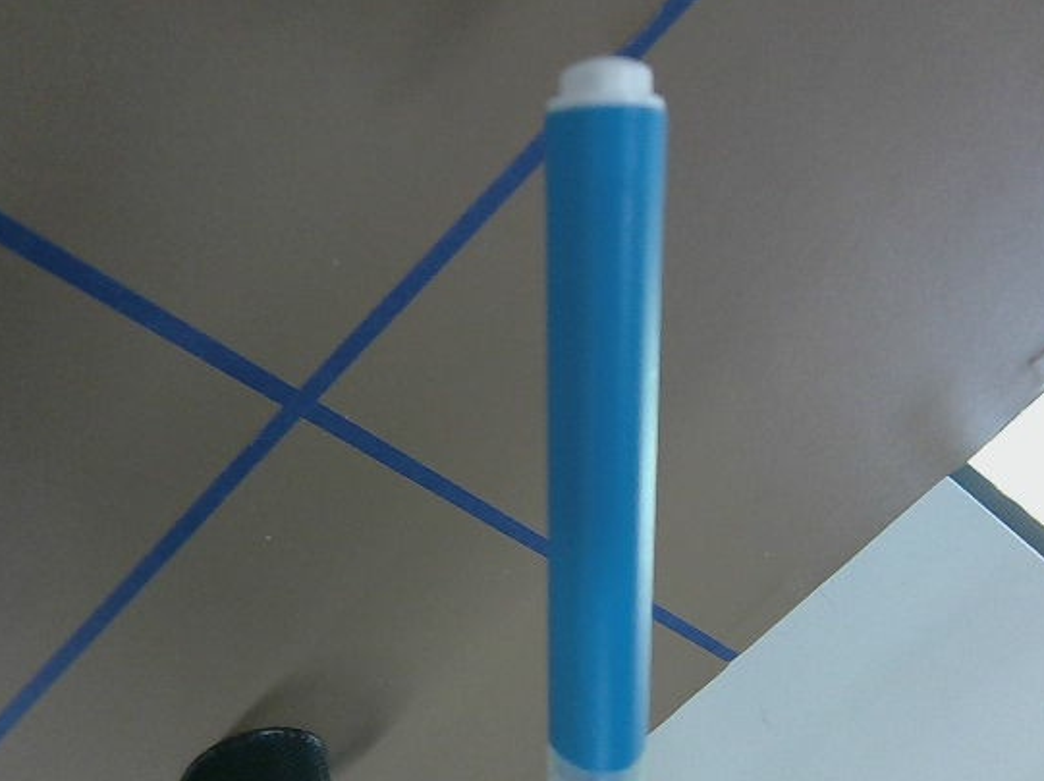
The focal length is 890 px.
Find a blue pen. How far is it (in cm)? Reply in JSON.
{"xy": [606, 114], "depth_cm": 9.0}
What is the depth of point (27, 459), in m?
0.353
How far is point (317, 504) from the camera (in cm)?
42.2
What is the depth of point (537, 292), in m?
0.398
